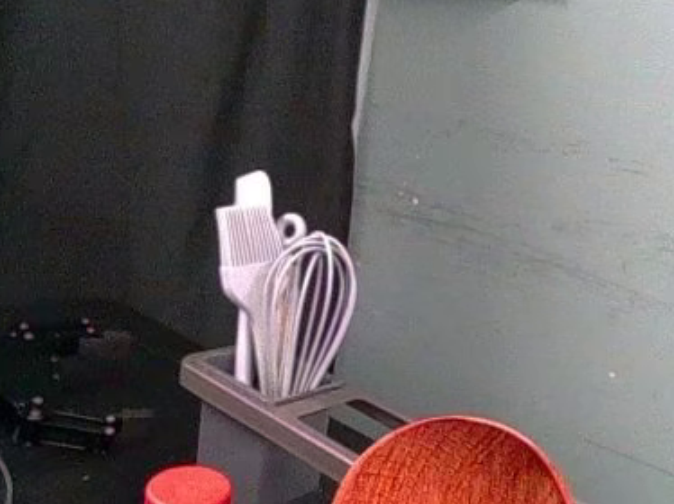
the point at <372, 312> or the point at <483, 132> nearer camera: point at <483, 132>
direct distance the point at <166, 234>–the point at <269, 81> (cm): 24.6
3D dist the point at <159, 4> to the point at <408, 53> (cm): 32.0
